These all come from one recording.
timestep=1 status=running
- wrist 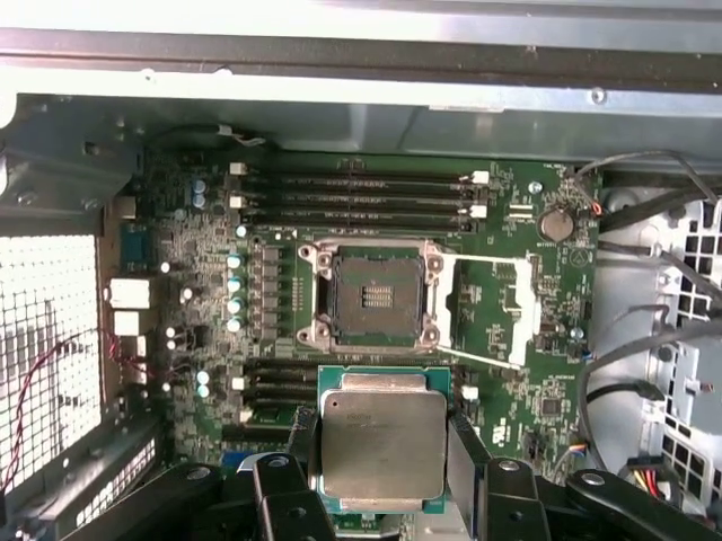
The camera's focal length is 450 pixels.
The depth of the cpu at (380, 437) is 15.1 cm.
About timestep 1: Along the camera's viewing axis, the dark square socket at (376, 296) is 29.3 cm out.
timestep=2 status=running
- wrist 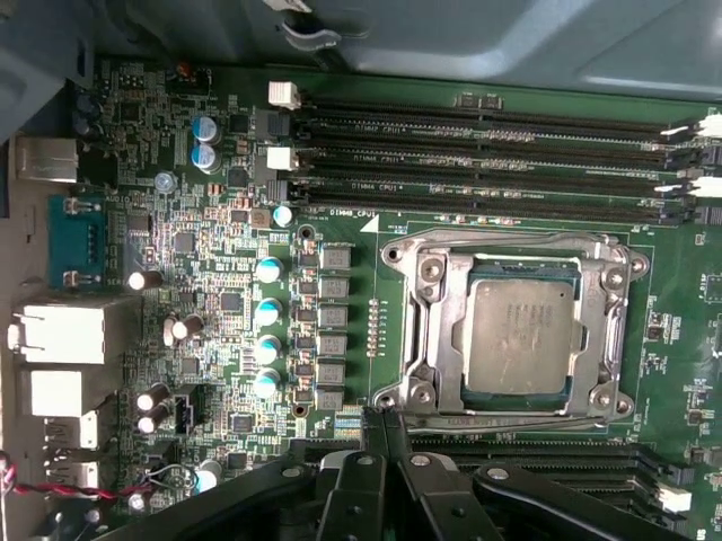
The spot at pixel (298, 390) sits 16.9 cm from the camera.
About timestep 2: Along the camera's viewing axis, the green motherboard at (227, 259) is 16.3 cm out.
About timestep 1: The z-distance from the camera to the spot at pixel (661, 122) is 18.7 cm.
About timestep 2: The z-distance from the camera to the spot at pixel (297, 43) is 13.7 cm.
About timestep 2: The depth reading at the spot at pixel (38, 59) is 10.0 cm.
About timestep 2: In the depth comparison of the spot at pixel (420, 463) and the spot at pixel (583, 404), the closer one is the spot at pixel (420, 463).
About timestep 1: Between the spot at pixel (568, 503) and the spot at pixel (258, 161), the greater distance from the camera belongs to the spot at pixel (258, 161).
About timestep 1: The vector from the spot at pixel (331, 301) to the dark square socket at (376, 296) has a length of 3.0 cm.
